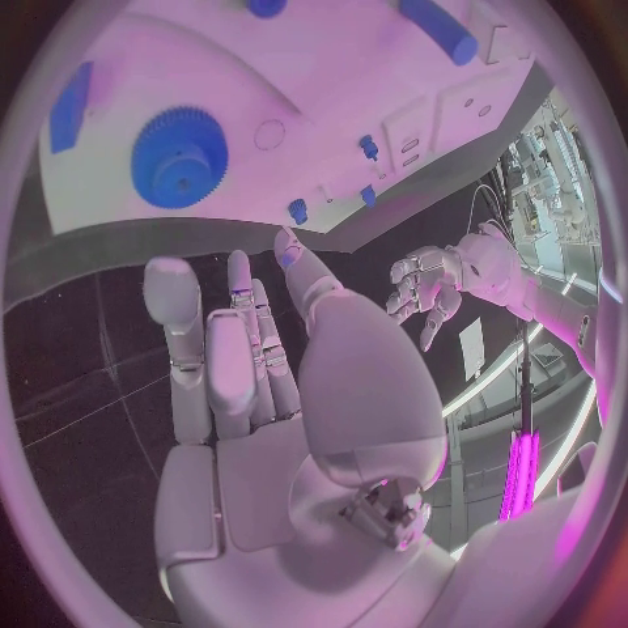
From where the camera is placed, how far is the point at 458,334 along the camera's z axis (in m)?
0.90

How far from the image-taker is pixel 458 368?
0.91 meters

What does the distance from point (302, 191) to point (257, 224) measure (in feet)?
0.22

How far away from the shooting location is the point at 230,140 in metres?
0.09

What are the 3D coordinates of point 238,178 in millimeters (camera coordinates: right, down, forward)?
(-59, -90, 125)

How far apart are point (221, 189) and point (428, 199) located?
0.57 metres

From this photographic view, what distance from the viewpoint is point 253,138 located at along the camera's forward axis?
9.7cm

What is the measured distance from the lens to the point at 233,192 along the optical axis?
0.14m

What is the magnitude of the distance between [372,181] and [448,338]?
1.08 meters

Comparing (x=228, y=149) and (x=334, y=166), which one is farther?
(x=334, y=166)

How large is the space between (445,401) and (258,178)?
4.484 ft

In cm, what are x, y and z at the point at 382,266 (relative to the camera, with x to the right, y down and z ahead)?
(40.5, -20.6, 90.8)

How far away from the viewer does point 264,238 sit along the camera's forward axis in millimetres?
257

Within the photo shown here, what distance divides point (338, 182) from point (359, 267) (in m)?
0.78

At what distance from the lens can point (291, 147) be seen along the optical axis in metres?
0.12

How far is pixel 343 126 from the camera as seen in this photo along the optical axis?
118 mm

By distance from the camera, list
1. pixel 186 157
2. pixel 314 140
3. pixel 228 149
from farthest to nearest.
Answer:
pixel 314 140, pixel 228 149, pixel 186 157

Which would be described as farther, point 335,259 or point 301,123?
point 335,259

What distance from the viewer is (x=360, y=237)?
55.3cm

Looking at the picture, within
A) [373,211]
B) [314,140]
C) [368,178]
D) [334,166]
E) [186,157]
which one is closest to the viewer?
[186,157]

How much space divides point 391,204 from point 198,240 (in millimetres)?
399

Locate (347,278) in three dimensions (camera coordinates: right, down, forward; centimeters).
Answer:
(21.2, -15.4, 95.3)

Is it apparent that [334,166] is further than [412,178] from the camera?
No
